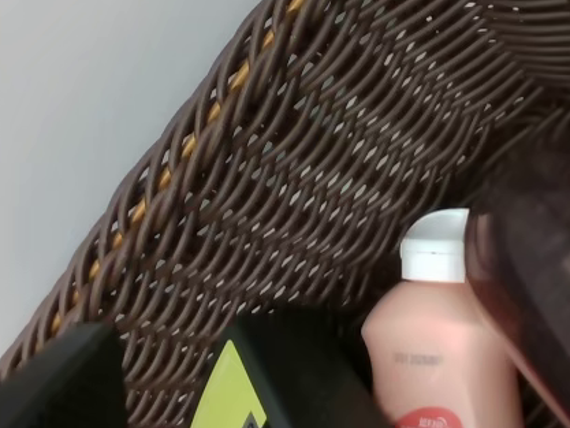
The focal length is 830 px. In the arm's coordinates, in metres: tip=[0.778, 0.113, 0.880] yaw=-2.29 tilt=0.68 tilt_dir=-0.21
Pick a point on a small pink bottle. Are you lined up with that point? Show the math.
Small pink bottle: pixel (440, 373)
Going straight down, the gripper lands at: (518, 322)
Offset right in the picture ≈ -0.021 m
Offset up in the picture ≈ -0.013 m
Picture right, in the arm's axes = (cos(yaw), sin(yaw)) = (cos(-2.29), sin(-2.29)) = (-0.659, -0.752)
Picture up, in the arm's axes = (-sin(yaw), cos(yaw)) = (0.752, -0.659)
Move = offset right × picture right + offset up × picture up = -0.021 × (-0.659, -0.752) + (-0.013) × (0.752, -0.659) = (0.004, 0.024) m
Target = tip + move = (0.778, 0.113) + (0.004, 0.024) = (0.782, 0.137) m
Distance to move = √(0.004² + 0.024²) = 0.024 m
Lined up (within 0.02 m)? 0.024 ≥ 0.02, so no
